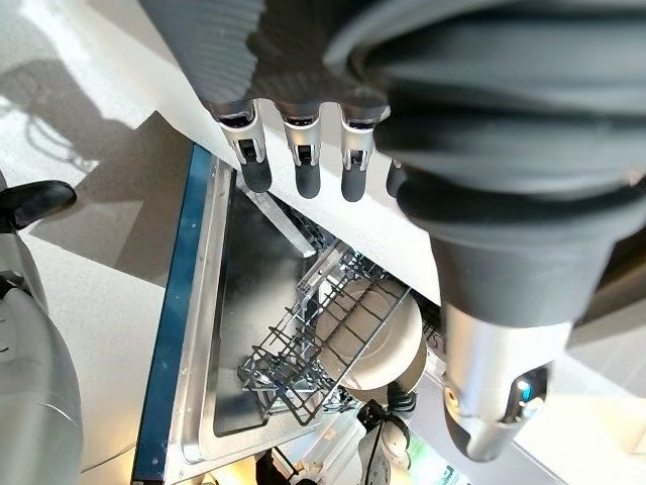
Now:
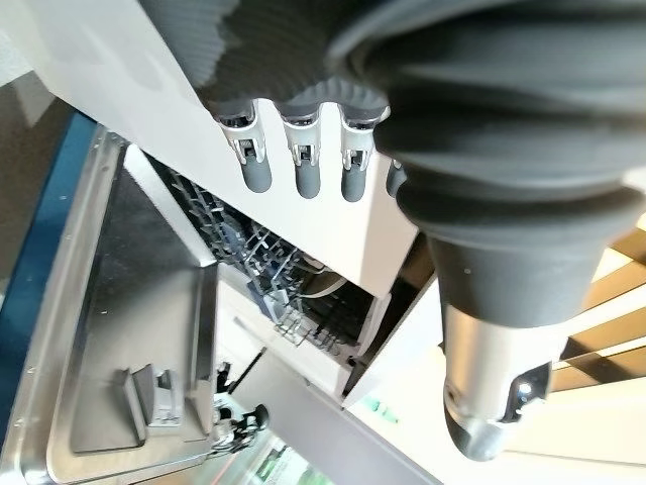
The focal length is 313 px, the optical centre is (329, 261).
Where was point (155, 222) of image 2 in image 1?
[264, 227]
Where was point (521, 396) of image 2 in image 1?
on the gripper
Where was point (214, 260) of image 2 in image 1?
[314, 251]
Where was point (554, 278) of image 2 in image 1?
on the gripper
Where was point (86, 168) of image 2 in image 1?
[207, 194]
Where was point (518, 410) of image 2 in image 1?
on the gripper
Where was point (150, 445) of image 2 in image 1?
[272, 423]
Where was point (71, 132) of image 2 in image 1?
[193, 164]
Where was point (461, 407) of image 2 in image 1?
on the gripper
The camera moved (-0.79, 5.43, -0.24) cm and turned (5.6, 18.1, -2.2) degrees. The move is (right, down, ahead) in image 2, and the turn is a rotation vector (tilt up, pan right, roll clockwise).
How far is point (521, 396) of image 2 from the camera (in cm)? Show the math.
Same point in image 1: it moves with the camera, so can't triangulate
Estimated depth ≈ 9.1 cm
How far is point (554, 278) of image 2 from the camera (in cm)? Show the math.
Same point in image 1: it moves with the camera, so can't triangulate
Estimated depth ≈ 6.5 cm
